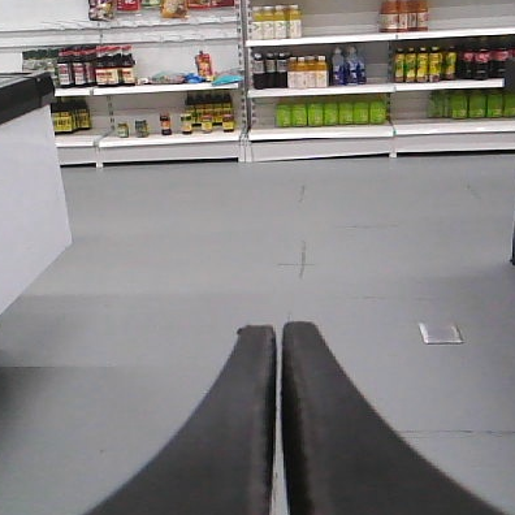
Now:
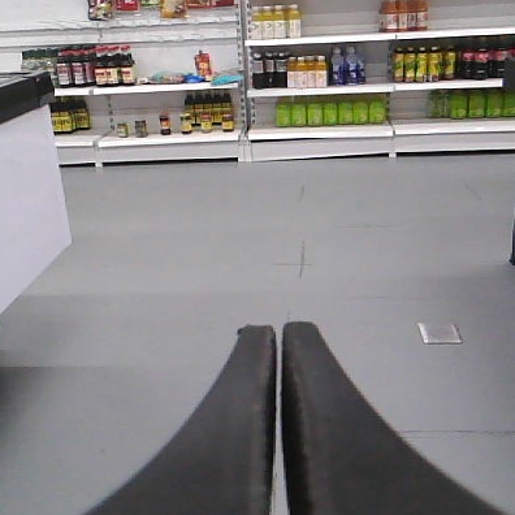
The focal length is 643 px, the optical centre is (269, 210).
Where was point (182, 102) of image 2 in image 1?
[183, 102]
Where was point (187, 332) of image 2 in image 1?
[188, 332]
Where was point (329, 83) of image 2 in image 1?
[330, 84]
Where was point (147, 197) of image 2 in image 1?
[148, 197]
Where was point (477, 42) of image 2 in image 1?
[478, 42]
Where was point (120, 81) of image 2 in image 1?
[120, 81]
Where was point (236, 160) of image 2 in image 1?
[236, 160]
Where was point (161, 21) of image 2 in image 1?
[162, 21]
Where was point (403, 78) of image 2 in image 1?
[404, 78]
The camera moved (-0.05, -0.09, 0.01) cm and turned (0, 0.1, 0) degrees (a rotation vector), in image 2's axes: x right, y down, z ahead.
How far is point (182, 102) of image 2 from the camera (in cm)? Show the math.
In image 1: (183, 102)
Lens distortion: small
Corrected for the turn = (183, 102) rotated by (0, -0.1, 0) degrees = (182, 102)
Disparity in x = 182 - 182 = 0 px, too small to triangulate
Depth ≈ 425.3 cm
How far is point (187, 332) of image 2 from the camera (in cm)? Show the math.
In image 1: (188, 332)
Lens distortion: small
Corrected for the turn = (188, 332) rotated by (0, -0.1, 0) degrees = (187, 332)
Disparity in x = 187 - 187 = 0 px, too small to triangulate
Depth ≈ 206.5 cm
